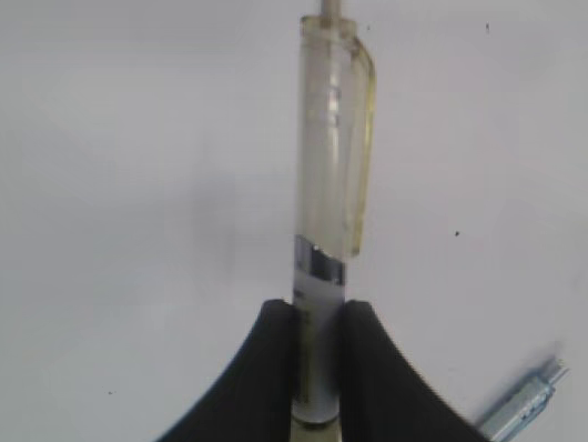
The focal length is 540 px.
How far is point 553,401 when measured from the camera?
247mm

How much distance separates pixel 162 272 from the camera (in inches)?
8.39

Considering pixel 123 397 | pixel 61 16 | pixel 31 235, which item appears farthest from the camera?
pixel 123 397

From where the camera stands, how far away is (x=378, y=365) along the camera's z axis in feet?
0.297

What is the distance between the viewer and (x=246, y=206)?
0.209m

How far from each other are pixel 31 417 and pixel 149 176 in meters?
0.109

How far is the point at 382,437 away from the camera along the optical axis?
0.235ft

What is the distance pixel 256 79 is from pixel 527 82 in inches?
4.06

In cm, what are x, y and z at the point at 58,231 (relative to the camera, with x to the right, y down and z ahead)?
(-8.7, 0.4, 20.5)

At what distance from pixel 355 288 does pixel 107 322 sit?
0.098 m

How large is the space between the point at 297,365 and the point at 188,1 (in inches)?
5.26

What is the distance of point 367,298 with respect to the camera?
22.5 cm

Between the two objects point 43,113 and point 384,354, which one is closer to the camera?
point 384,354

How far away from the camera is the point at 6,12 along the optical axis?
7.20 inches

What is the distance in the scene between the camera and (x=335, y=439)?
0.122 metres

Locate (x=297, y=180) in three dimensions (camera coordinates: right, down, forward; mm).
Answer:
(1, -15, 206)

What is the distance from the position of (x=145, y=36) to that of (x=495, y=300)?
17.2 cm

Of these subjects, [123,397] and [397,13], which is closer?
[397,13]

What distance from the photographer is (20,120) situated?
0.633 ft

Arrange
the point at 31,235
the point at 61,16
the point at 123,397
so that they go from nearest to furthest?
1. the point at 61,16
2. the point at 31,235
3. the point at 123,397

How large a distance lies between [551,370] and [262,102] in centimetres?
17.0

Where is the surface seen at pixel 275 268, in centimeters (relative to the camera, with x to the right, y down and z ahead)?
(-0.7, 1.9, 21.7)

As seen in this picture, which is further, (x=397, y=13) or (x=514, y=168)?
(x=514, y=168)
